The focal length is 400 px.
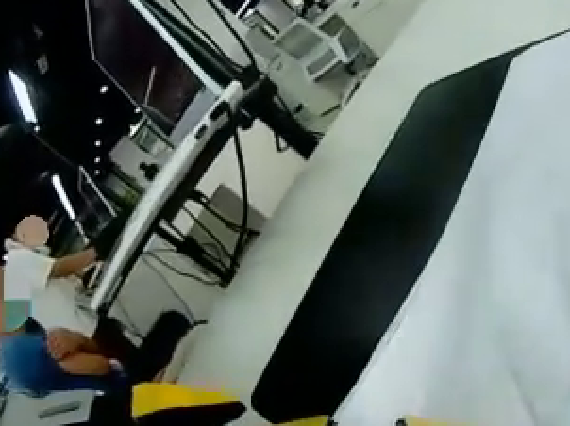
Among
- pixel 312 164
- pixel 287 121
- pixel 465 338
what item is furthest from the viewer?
pixel 287 121

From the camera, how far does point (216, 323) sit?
0.407m

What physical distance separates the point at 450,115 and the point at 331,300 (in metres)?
0.168

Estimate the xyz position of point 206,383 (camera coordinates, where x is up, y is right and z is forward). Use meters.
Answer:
(-0.150, -0.075, 0.331)

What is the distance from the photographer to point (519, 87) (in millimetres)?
227

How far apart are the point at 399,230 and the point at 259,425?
0.502 feet

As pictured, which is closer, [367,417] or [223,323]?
[367,417]

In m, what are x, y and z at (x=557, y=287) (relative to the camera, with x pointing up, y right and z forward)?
(-0.026, 0.099, 0.119)

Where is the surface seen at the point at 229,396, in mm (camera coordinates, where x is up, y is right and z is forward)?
(-76, -26, 155)

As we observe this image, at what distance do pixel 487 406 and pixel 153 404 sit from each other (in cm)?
13.4

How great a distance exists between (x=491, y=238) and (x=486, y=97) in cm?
14.5

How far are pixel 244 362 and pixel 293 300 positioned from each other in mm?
65

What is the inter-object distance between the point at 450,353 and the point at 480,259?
0.048 meters

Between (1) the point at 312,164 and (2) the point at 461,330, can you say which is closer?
(2) the point at 461,330

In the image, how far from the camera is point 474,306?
0.150 metres

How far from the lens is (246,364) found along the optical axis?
0.957ft

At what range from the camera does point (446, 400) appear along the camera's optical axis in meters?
0.130

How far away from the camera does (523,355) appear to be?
0.374 feet

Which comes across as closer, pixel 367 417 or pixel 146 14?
pixel 367 417

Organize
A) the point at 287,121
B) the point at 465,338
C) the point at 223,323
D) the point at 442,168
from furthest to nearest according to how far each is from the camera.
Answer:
the point at 287,121 → the point at 223,323 → the point at 442,168 → the point at 465,338

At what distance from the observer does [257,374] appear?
0.881 ft

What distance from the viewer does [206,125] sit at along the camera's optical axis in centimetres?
38.0

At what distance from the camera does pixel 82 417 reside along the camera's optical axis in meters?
0.147
